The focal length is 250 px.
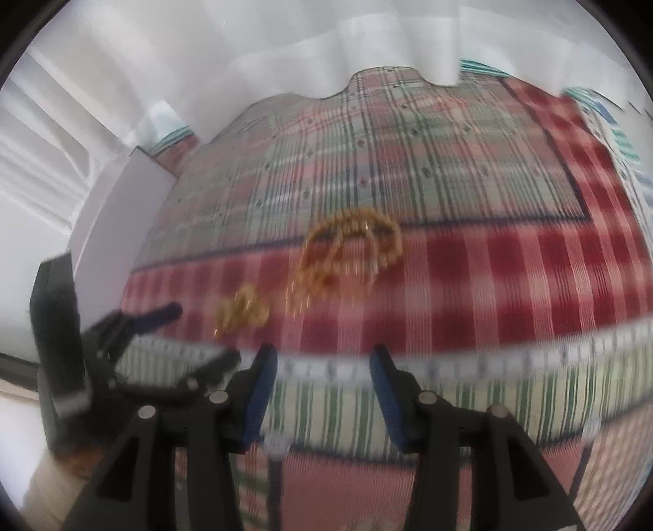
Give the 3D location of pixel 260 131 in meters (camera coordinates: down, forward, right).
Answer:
(-0.195, 0.277, -0.080)

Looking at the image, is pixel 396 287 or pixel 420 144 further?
pixel 420 144

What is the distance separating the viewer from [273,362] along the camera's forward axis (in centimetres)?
11.1

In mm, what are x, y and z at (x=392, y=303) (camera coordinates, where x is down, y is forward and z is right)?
(14, 158, 46)

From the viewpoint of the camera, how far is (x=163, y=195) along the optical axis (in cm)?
32.5

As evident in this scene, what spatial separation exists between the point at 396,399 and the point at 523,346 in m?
0.11

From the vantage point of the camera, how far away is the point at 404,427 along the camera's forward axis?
67mm

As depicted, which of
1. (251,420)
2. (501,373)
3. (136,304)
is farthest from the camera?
(136,304)

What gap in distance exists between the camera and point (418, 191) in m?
0.17

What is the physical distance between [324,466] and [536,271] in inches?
7.82

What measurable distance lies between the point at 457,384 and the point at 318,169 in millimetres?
208

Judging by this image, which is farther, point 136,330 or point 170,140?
point 170,140

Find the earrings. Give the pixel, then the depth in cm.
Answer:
(241, 312), 19.9 cm

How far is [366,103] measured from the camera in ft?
0.73

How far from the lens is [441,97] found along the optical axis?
0.621ft

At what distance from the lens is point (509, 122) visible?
0.506 ft

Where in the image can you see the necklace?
[350, 253]

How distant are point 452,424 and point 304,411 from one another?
0.397ft

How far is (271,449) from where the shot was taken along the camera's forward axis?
0.16 meters
